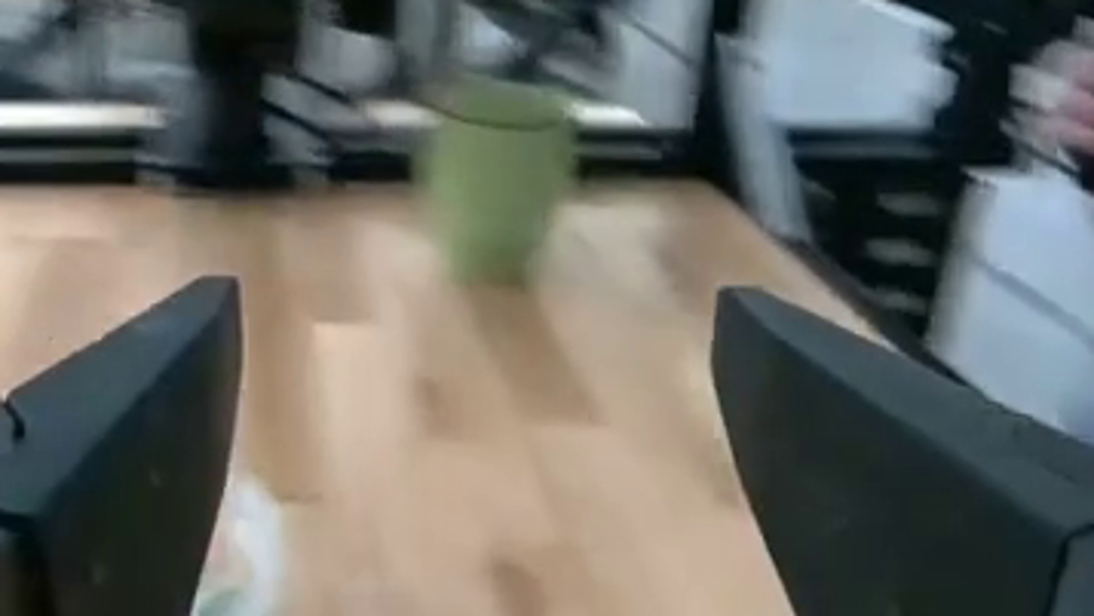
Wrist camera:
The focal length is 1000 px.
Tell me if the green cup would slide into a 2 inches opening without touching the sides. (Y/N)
N
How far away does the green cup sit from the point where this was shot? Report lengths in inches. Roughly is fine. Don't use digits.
twenty-two inches
